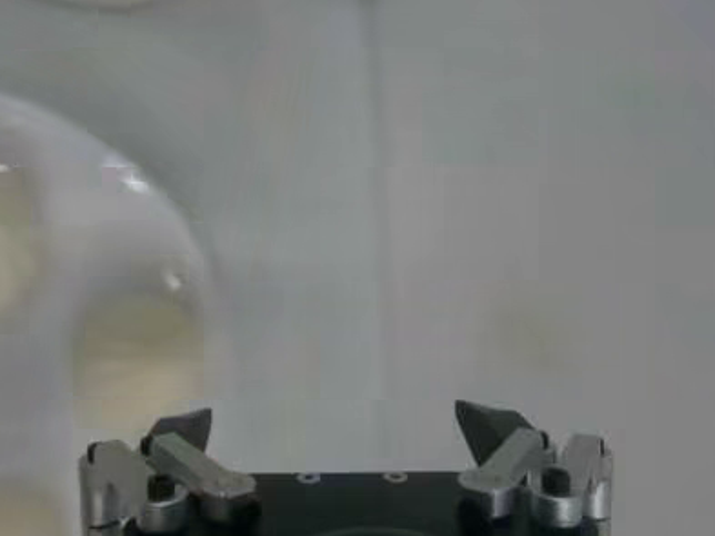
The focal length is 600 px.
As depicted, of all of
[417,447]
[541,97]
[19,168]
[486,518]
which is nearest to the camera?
[486,518]

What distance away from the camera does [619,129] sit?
1.510 feet

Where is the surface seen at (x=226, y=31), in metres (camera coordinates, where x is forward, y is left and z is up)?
(0.473, 0.105, 0.188)

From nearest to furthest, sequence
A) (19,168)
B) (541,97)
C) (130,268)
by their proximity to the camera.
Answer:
(19,168) < (130,268) < (541,97)

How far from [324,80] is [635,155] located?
0.884ft

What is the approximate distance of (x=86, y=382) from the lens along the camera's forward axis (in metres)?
0.343

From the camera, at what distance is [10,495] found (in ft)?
0.992

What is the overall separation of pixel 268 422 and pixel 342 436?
0.085 m

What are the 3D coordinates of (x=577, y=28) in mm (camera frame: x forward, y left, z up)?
(485, -171, 187)

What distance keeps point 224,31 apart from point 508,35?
23.8 cm

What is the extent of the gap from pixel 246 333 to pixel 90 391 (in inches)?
5.08

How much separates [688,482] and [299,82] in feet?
1.401

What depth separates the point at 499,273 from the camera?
0.511m

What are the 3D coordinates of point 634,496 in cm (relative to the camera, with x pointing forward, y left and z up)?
(43.7, -19.5, -16.3)

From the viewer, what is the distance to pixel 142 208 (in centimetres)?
37.1

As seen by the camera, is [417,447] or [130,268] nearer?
[130,268]

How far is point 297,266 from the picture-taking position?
497 millimetres

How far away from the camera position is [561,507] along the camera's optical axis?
0.147 m

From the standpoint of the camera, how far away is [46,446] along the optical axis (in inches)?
12.64

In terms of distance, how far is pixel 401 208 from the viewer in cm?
57.5

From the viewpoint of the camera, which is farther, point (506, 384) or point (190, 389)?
point (506, 384)

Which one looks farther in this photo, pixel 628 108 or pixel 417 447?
pixel 417 447

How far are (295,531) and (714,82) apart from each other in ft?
1.397
